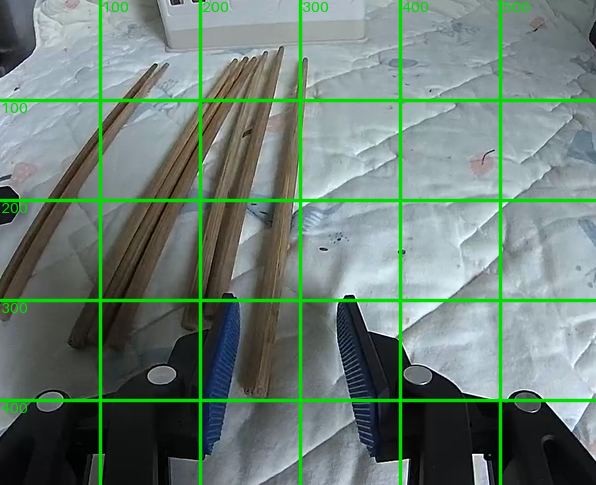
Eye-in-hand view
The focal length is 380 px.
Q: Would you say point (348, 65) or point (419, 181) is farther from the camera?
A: point (348, 65)
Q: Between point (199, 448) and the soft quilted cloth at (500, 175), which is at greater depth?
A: soft quilted cloth at (500, 175)
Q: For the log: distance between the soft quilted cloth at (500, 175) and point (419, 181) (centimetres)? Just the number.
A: 4.8
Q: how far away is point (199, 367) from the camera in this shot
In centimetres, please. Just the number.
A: 8.5
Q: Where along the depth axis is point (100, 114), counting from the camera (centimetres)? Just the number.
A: 24.6
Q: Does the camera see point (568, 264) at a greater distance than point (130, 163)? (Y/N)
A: N
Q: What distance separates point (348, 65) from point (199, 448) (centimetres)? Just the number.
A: 27.2
